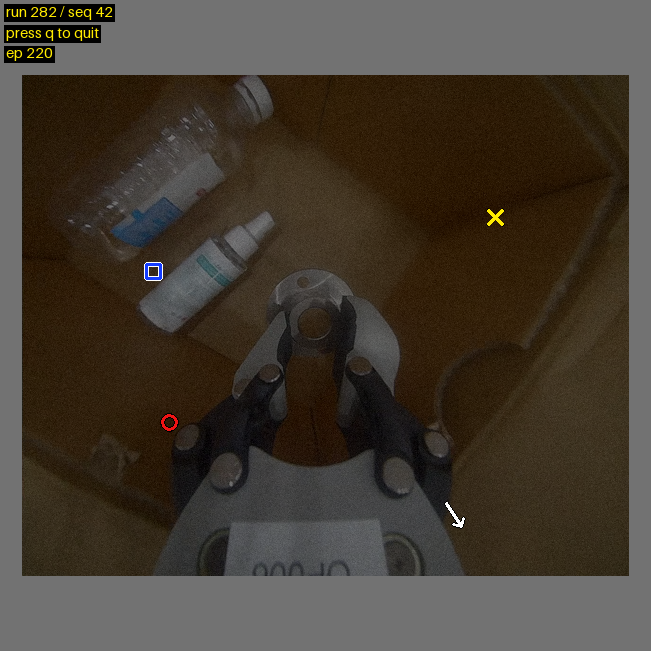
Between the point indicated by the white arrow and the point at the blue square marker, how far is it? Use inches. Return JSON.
{"answer_in": 11.3}
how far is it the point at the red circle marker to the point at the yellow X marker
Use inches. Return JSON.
{"answer_in": 9.7}
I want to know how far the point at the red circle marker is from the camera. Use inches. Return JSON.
{"answer_in": 5.2}
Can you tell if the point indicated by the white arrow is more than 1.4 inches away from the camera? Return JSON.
{"answer": true}
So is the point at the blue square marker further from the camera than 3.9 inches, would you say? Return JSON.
{"answer": true}
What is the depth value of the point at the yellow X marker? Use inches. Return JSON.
{"answer_in": 5.7}
